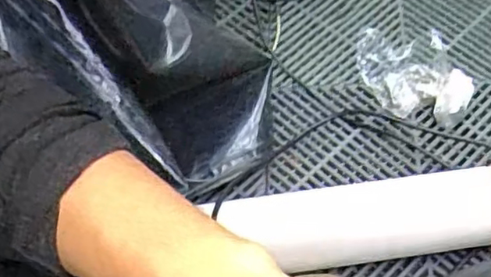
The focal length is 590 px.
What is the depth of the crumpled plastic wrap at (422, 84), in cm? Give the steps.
Opposite edges: (361, 78), (472, 79)
Physical size ≈ 14.7 cm
Size in pixels = √((472 - 361)² + (79 - 78)²) = 111 px
Depth = focal length · physical size / size in pixels = 590 · 14.7 / 111 = 78.1 cm
